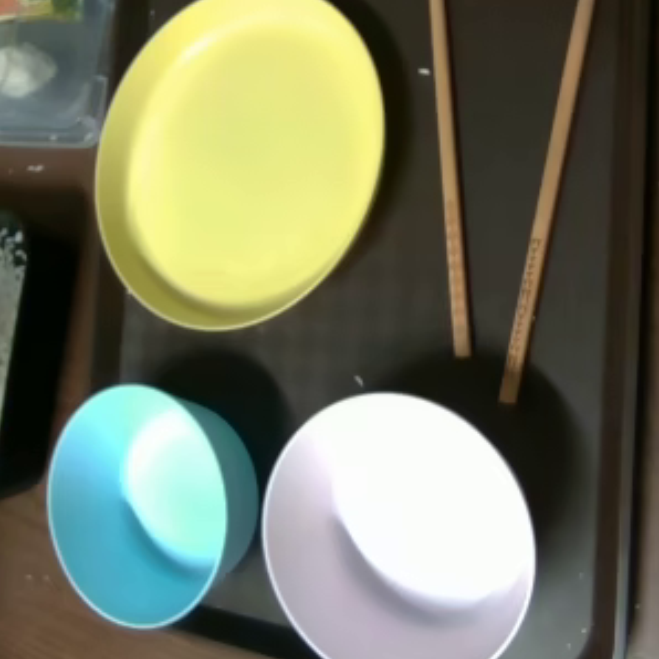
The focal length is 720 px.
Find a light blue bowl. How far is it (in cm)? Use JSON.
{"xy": [151, 485], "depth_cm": 39.9}
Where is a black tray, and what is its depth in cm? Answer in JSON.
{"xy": [359, 341], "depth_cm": 35.3}
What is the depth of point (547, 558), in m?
0.303
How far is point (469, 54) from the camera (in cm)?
33.5
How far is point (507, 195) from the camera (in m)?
0.322
